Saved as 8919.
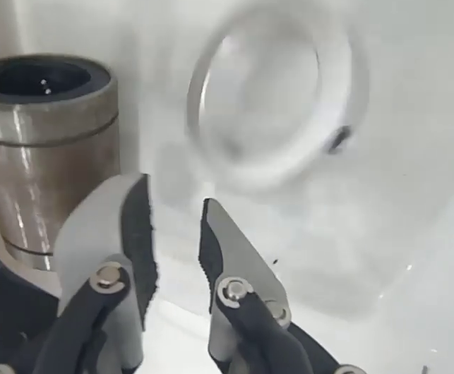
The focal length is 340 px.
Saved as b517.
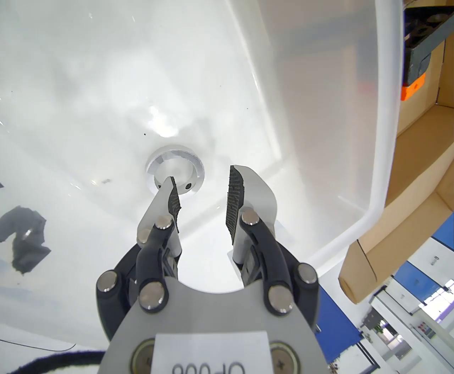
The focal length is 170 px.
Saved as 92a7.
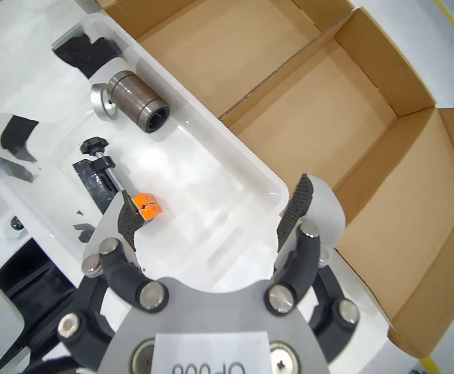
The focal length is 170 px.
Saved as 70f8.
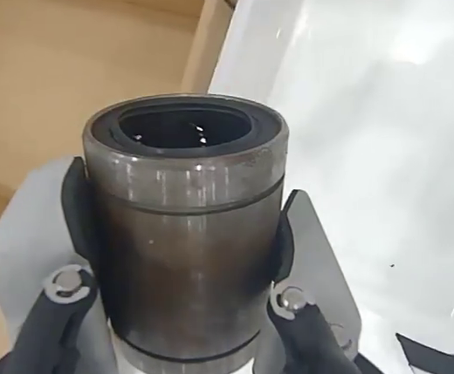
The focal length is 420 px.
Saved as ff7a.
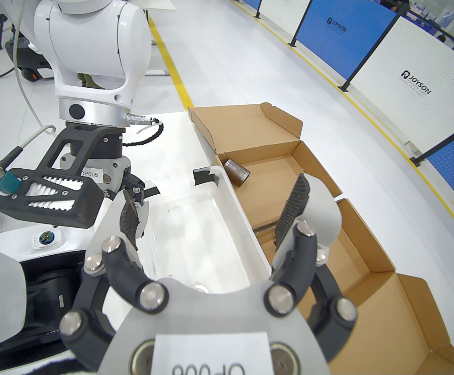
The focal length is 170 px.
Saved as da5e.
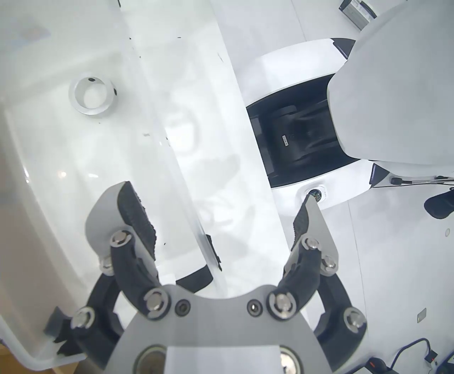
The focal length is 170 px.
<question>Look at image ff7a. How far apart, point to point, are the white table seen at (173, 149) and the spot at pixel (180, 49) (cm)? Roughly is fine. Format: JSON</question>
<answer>{"result_cm": 240}</answer>
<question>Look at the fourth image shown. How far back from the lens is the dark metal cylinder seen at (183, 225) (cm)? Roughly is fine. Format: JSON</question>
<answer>{"result_cm": 9}</answer>
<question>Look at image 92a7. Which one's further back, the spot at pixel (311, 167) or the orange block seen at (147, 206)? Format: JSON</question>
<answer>{"result": "spot at pixel (311, 167)"}</answer>
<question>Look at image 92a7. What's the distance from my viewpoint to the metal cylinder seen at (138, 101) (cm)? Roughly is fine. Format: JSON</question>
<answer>{"result_cm": 21}</answer>
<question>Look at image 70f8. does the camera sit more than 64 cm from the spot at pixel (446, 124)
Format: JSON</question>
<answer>{"result": false}</answer>
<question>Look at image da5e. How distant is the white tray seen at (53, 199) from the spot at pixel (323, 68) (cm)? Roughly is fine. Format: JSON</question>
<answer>{"result_cm": 77}</answer>
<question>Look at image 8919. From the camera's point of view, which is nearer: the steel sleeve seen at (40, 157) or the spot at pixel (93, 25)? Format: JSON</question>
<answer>{"result": "steel sleeve seen at (40, 157)"}</answer>
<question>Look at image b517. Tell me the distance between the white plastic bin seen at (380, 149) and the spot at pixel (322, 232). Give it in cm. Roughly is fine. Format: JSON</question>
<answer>{"result_cm": 8}</answer>
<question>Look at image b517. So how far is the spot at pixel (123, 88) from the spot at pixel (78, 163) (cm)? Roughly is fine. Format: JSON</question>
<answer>{"result_cm": 7}</answer>
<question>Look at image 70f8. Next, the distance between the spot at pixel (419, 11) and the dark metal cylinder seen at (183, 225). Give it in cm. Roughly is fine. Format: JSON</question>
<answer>{"result_cm": 26}</answer>
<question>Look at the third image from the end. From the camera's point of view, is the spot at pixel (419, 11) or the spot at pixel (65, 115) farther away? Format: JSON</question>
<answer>{"result": "spot at pixel (65, 115)"}</answer>
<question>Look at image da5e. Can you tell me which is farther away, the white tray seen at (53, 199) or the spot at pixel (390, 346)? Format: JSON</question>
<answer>{"result": "spot at pixel (390, 346)"}</answer>
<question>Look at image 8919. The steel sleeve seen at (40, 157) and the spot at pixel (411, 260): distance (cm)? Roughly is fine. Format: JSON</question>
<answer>{"result_cm": 14}</answer>
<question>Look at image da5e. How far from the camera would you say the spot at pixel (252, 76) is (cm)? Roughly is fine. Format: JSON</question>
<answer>{"result_cm": 52}</answer>
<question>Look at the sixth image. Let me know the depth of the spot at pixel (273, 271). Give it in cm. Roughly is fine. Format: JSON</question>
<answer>{"result_cm": 26}</answer>
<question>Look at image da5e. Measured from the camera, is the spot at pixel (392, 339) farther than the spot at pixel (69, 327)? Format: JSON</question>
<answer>{"result": true}</answer>
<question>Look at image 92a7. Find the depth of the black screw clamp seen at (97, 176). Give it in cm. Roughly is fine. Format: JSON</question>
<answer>{"result_cm": 20}</answer>
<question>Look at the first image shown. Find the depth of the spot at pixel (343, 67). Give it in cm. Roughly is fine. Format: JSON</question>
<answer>{"result_cm": 11}</answer>
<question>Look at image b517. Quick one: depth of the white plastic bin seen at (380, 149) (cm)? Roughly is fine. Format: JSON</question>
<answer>{"result_cm": 9}</answer>
